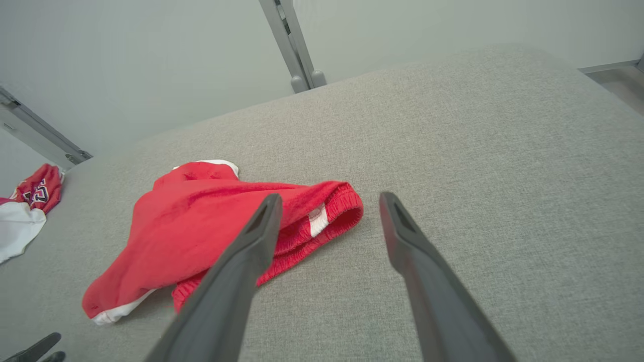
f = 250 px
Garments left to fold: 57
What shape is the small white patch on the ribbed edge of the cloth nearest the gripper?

The patch is roughly rectangular.

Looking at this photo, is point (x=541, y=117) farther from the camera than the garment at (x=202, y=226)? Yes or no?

Yes.

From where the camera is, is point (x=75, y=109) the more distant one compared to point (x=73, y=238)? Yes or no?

Yes.

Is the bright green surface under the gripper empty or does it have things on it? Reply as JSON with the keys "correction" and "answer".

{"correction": "The surface is grey, not bright green.", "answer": "It has things on it."}

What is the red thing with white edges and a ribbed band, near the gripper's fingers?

A folded garment

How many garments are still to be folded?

57 garments

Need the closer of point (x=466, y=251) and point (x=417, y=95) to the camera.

Point (x=466, y=251).

